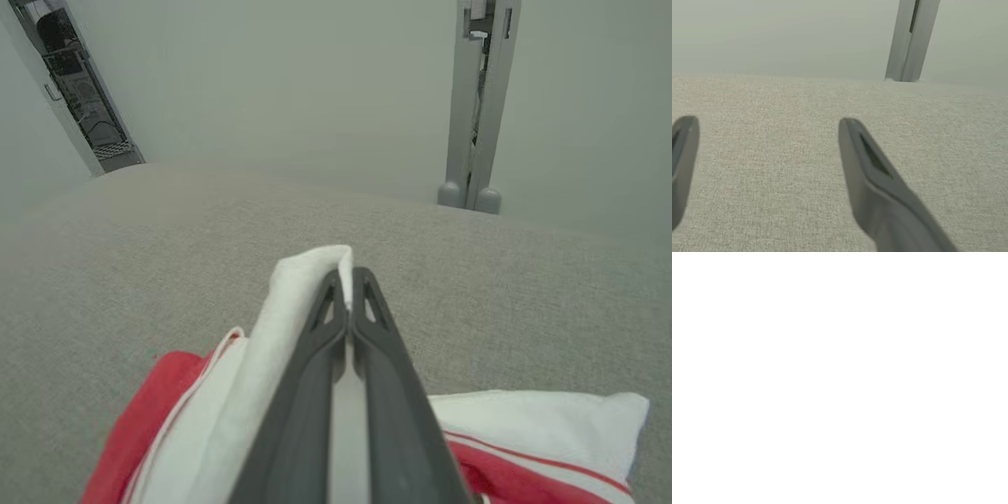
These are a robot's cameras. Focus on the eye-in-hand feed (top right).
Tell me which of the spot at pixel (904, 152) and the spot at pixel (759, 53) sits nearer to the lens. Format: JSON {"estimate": "spot at pixel (904, 152)"}
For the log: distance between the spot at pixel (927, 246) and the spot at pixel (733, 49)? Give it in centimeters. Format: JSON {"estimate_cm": 75.2}
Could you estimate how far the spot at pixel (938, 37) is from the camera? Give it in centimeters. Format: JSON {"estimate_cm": 79.2}
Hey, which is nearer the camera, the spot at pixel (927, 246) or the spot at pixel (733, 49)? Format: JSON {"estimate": "spot at pixel (927, 246)"}
